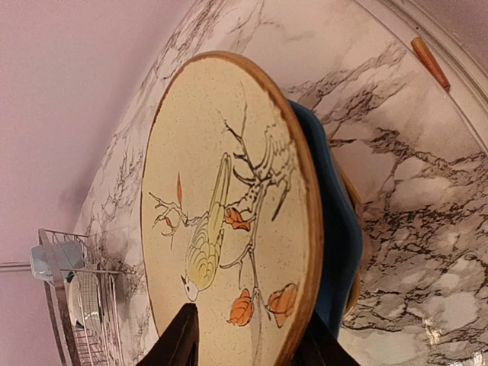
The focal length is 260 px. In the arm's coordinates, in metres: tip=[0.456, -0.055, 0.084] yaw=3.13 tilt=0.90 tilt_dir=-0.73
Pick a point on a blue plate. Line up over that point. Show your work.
Blue plate: pixel (335, 229)
Spot straight below the gripper: (325, 272)
Gap right in the image ≈ 0.030 m
Gap up in the image ≈ 0.033 m
Image right, in the arm's axes = (cos(yaw), sin(yaw)) = (cos(3.13), sin(3.13)) = (-1.000, 0.012)
Image up, in the arm's axes = (-sin(yaw), cos(yaw)) = (-0.012, -1.000)
Move = gap right × image right + gap up × image up = 0.030 × (-1.000, 0.012) + 0.033 × (-0.012, -1.000) = (-0.030, -0.033) m
Target = tip + move = (0.456, -0.055) + (-0.030, -0.033) = (0.426, -0.088) m
Distance to move = √((-0.030)² + (-0.033)²) = 0.045 m
Lined up before moving (within 0.02 m)? 0.045 ≥ 0.02, so no
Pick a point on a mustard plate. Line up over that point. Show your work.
Mustard plate: pixel (355, 296)
Spot straight below the gripper: (325, 272)
Gap right in the image ≈ 0.028 m
Gap up in the image ≈ -0.004 m
Image right, in the arm's axes = (cos(yaw), sin(yaw)) = (cos(3.13), sin(3.13)) = (-1.000, 0.012)
Image up, in the arm's axes = (-sin(yaw), cos(yaw)) = (-0.012, -1.000)
Move = gap right × image right + gap up × image up = 0.028 × (-1.000, 0.012) + (-0.004) × (-0.012, -1.000) = (-0.028, 0.004) m
Target = tip + move = (0.456, -0.055) + (-0.028, 0.004) = (0.428, -0.051) m
Distance to move = √((-0.028)² + 0.004²) = 0.028 m
Lined up before moving (within 0.02 m)? 0.028 ≥ 0.02, so no
